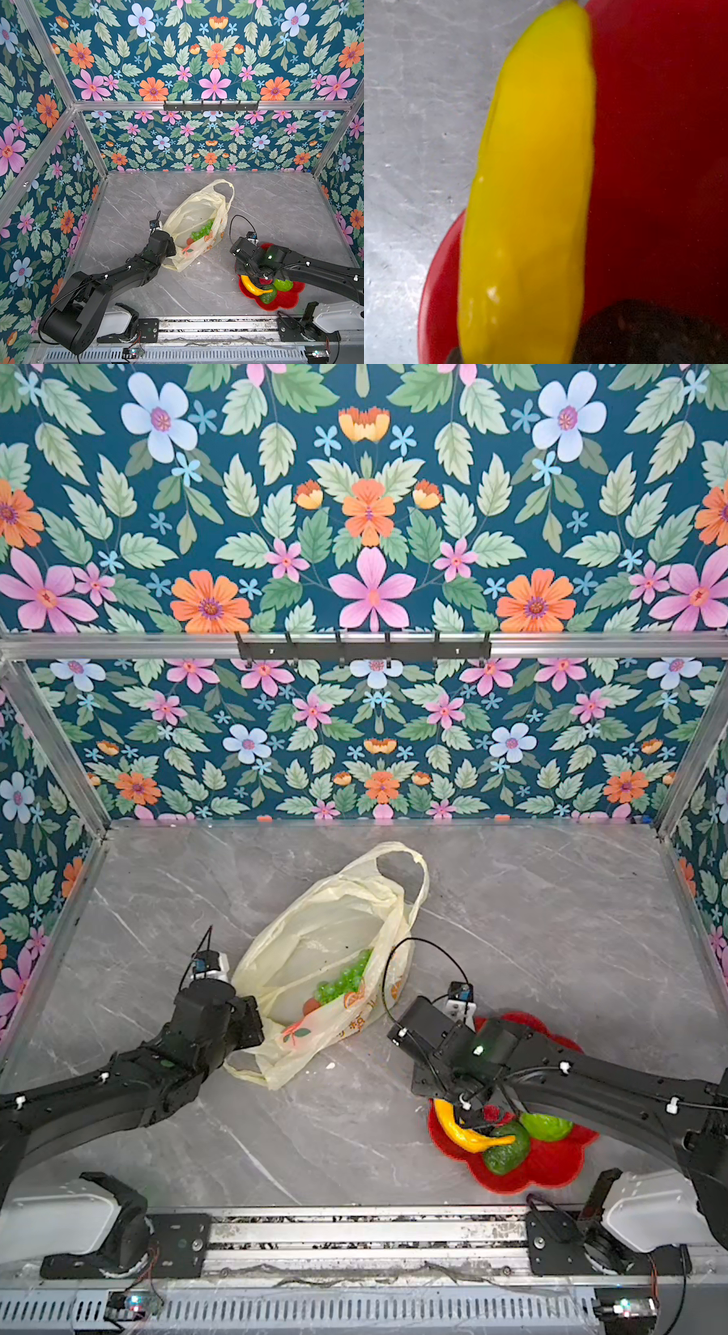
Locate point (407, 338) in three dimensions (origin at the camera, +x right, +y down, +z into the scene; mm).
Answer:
(-57, 59, 169)

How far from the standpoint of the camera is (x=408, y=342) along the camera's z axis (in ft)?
0.55

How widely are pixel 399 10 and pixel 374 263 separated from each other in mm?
95

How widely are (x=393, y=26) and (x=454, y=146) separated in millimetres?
49

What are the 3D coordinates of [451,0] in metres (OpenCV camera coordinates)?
(-0.035, -0.063, 0.143)

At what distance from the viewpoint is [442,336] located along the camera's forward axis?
11.3cm

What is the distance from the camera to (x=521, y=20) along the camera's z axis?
0.468 feet

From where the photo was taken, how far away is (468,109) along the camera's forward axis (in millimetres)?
150

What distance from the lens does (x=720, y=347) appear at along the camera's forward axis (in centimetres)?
11.0

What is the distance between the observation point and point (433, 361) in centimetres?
11.2

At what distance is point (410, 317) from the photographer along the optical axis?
16.7cm

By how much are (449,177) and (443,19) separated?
55 mm

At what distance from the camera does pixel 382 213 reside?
160mm

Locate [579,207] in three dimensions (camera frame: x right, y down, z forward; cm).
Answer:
(0.6, 0.4, 7.9)

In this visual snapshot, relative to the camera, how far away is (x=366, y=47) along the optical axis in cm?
14.8
